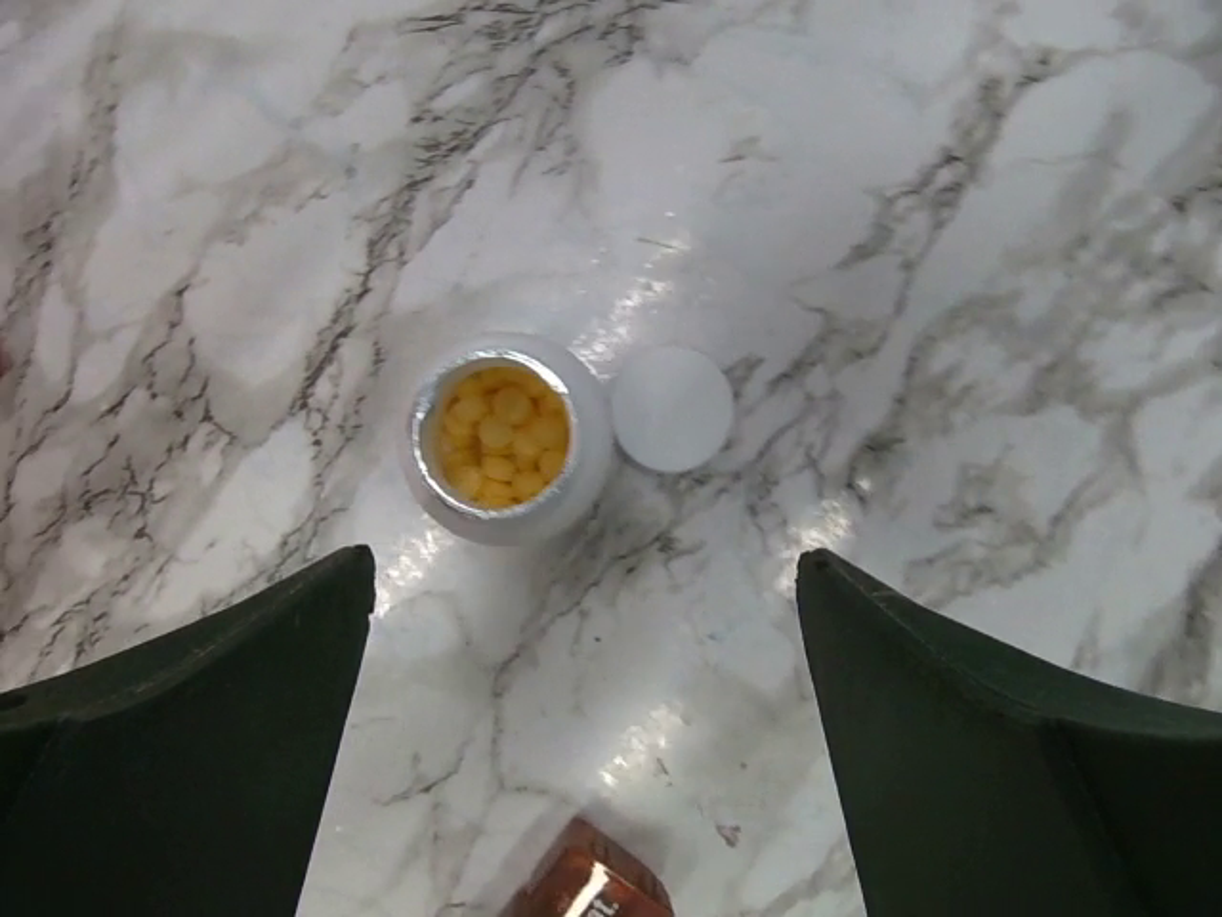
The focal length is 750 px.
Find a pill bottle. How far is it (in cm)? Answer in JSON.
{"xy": [489, 469], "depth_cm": 15.8}
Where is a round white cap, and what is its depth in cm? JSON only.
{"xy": [673, 400], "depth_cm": 23.8}
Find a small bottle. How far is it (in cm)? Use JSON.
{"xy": [587, 877], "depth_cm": 21.4}
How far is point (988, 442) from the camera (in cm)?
24.5
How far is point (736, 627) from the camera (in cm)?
24.1
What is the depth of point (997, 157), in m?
0.246
